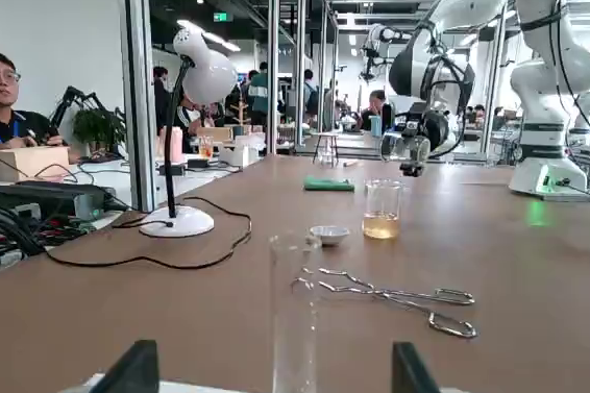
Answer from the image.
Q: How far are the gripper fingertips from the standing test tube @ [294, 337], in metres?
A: 0.010 m
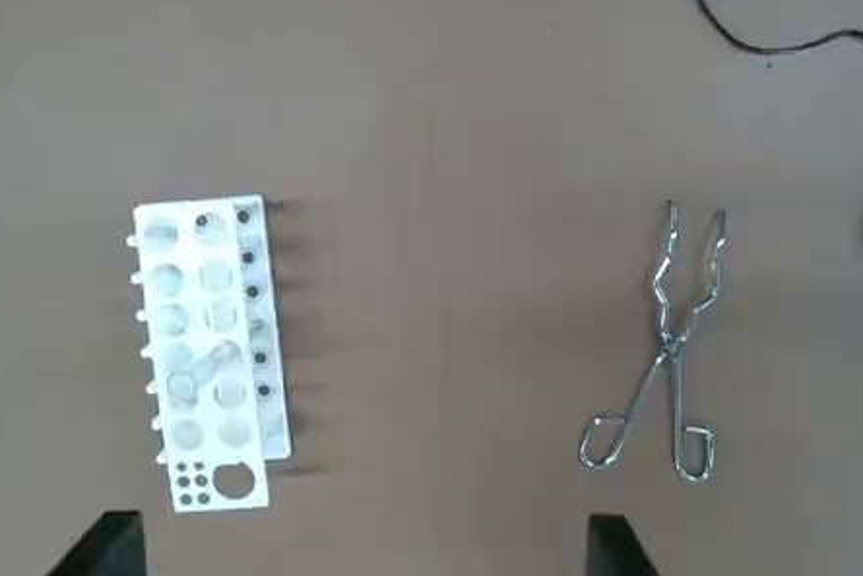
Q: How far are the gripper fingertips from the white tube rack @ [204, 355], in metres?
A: 0.396 m
